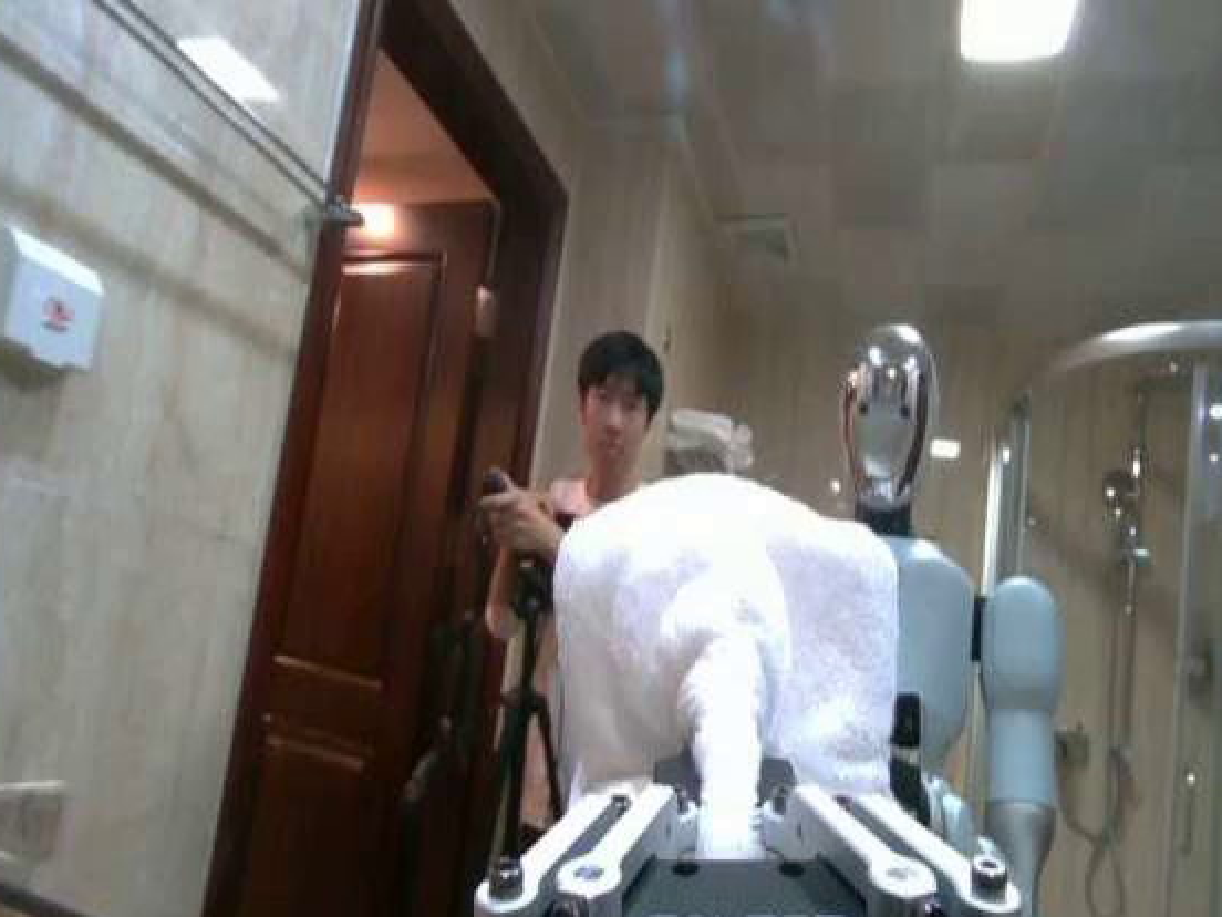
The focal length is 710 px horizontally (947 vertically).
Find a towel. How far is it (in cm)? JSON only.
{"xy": [729, 621], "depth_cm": 18.7}
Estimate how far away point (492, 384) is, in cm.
194.9
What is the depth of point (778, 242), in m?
2.43
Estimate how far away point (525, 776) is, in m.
1.46
